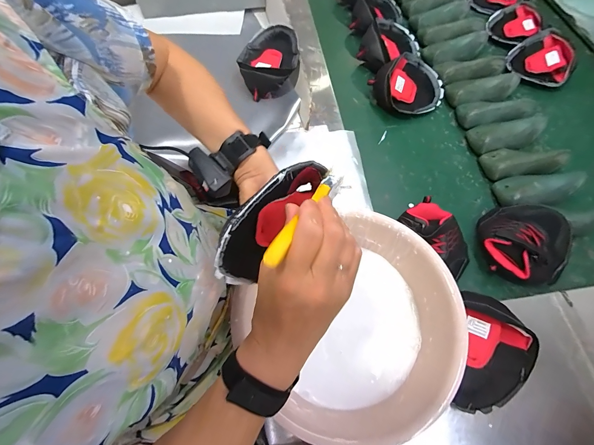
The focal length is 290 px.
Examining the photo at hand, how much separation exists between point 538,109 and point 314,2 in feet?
2.62

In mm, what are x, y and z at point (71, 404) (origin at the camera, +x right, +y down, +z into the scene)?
(-143, 116, 182)

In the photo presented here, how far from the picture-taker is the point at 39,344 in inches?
6.79

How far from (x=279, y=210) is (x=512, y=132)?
0.65m

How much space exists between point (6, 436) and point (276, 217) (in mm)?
253

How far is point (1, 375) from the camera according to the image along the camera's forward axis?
6.07 inches

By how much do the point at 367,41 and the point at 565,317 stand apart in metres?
0.77

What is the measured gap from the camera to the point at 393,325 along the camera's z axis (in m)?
0.46

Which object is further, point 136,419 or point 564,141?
point 564,141

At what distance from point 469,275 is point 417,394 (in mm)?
287

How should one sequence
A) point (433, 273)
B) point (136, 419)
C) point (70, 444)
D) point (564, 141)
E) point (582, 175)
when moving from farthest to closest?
point (564, 141) > point (582, 175) > point (433, 273) > point (136, 419) > point (70, 444)

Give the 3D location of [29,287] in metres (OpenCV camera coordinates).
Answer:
(-0.159, 0.039, 0.170)

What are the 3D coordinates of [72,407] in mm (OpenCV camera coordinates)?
(-143, 118, 183)

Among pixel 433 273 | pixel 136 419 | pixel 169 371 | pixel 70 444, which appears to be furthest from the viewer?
pixel 433 273

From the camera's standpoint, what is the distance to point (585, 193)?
63.4 centimetres

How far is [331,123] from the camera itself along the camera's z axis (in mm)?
701

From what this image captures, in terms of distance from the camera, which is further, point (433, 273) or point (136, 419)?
point (433, 273)

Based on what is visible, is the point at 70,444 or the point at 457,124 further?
the point at 457,124

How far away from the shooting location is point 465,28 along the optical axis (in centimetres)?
81.2

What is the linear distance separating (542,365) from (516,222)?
249 millimetres

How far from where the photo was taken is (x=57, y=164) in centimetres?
19.7

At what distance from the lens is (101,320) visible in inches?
8.11

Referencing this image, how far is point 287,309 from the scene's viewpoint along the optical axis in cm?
21.9
